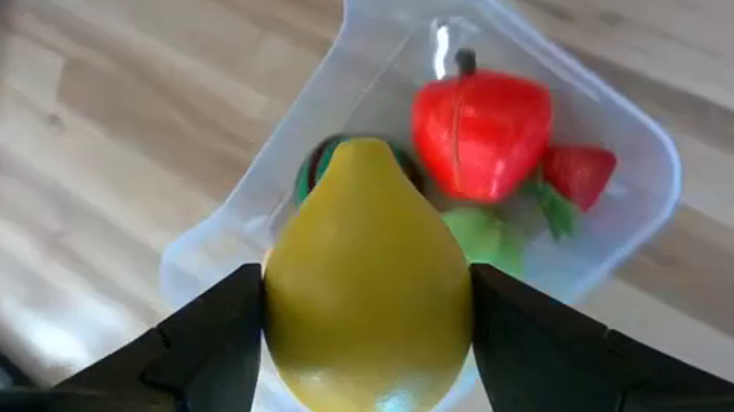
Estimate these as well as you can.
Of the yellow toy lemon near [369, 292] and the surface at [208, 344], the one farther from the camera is the yellow toy lemon near [369, 292].
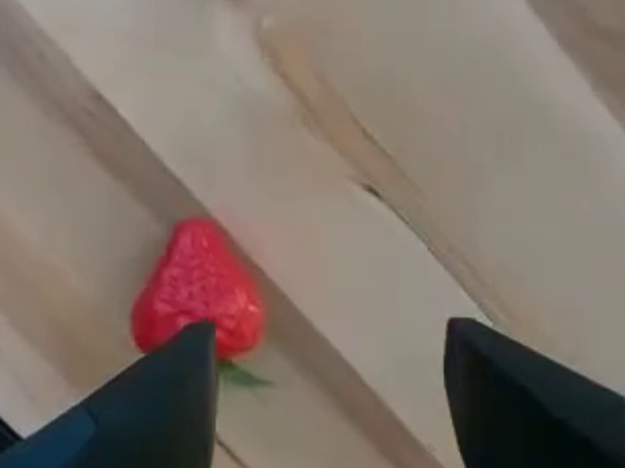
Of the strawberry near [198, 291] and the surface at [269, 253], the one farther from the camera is the surface at [269, 253].
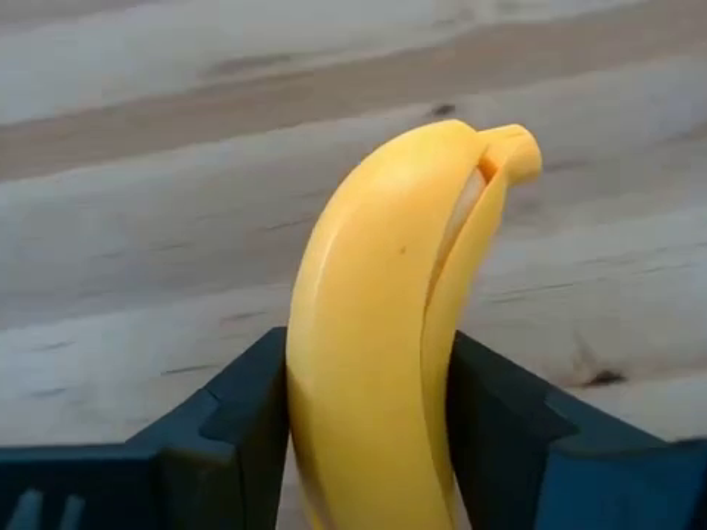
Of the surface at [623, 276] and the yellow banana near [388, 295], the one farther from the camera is the surface at [623, 276].
